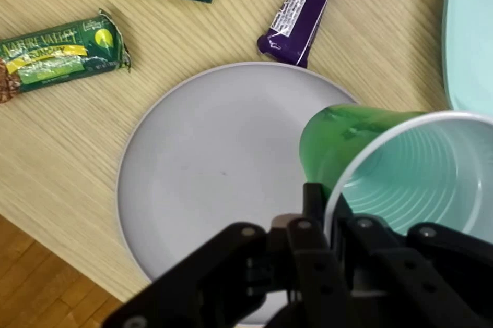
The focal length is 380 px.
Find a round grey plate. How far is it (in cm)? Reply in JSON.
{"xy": [209, 166], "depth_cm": 36.1}
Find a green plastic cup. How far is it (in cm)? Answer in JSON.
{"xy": [422, 171], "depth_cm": 20.5}
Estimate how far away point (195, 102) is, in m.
0.340
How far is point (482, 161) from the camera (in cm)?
16.4
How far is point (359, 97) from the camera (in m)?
0.345
